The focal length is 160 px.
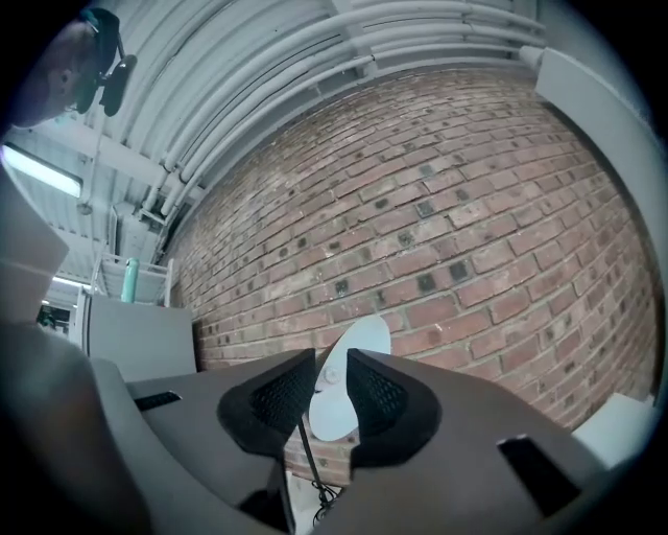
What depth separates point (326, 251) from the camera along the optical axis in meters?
0.455

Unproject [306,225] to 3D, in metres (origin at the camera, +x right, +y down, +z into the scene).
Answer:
(-0.088, -0.146, 0.507)

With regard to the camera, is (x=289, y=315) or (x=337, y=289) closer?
(x=337, y=289)

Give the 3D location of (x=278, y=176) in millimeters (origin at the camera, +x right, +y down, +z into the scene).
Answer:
(-252, -431, 648)

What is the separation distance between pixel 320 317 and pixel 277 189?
0.559 m

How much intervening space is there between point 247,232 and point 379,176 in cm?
57.0

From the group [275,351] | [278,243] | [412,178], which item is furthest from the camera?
[278,243]

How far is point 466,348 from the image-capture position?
26.2 cm

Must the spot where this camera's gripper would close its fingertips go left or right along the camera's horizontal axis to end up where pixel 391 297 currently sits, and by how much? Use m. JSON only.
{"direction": "right", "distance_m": 0.146}

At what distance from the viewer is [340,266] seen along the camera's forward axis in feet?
1.400

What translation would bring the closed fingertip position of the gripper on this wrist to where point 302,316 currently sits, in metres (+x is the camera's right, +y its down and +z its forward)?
(-0.082, 0.082, 0.336)

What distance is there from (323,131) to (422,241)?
2.272 ft

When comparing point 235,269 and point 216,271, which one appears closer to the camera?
point 235,269

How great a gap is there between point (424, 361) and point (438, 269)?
0.211 meters

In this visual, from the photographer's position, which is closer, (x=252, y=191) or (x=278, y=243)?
(x=278, y=243)

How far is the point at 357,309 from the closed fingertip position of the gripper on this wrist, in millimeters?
289

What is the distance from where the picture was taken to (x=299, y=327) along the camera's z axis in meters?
0.438

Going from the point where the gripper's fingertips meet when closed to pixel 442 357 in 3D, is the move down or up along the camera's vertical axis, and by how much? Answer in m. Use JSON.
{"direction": "down", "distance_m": 0.141}

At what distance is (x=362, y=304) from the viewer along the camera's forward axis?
38.1 cm

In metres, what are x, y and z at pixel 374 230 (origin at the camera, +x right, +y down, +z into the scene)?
(0.111, -0.104, 0.409)

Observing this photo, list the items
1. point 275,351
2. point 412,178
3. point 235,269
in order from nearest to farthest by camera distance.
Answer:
point 412,178 < point 275,351 < point 235,269

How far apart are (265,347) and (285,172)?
71.1 cm

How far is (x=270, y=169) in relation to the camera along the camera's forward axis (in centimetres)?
69.2

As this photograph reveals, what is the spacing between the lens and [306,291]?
1.490 ft

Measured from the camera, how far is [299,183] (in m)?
0.573

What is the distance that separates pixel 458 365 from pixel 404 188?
46.5 centimetres

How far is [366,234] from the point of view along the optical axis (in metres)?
0.415
